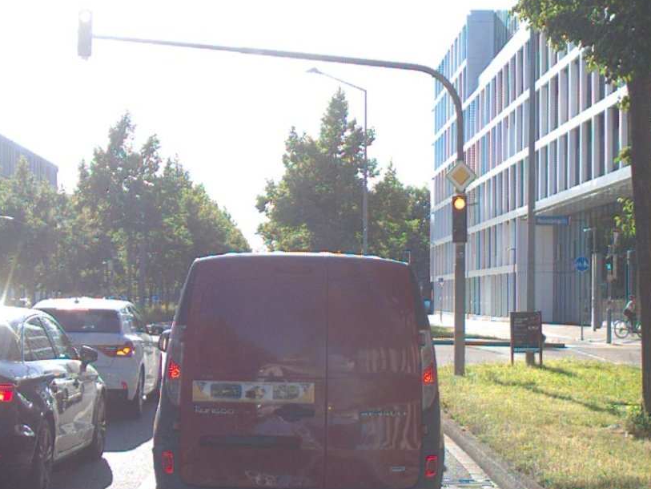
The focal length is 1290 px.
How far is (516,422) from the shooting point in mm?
14427

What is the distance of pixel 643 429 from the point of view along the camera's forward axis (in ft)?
44.3

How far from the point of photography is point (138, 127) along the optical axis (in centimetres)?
6977

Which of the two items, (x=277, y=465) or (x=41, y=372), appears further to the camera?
(x=41, y=372)

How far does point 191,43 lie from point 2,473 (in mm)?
15791

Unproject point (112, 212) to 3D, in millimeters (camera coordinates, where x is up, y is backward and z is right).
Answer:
(1660, -69201, -11368)

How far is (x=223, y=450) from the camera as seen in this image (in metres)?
7.51

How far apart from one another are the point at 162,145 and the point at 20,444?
60888 millimetres

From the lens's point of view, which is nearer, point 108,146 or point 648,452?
point 648,452

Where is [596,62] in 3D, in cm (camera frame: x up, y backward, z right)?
(187, -1407, 294)

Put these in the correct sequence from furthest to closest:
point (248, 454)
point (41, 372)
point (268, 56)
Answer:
point (268, 56) → point (41, 372) → point (248, 454)

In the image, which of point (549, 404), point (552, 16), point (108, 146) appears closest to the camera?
point (552, 16)

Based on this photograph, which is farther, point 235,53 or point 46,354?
point 235,53

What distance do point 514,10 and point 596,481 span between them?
7039mm

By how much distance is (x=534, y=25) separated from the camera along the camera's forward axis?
1441 cm

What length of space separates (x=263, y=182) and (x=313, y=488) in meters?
62.9

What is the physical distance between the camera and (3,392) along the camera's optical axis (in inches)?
355

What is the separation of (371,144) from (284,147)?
15.8ft

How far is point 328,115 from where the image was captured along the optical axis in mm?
68649

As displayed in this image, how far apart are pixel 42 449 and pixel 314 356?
2886mm

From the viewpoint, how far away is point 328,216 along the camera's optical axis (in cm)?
6745

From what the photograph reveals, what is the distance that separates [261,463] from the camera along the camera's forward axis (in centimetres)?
741

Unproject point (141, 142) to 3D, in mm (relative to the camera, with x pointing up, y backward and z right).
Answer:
(5122, -68687, -9752)
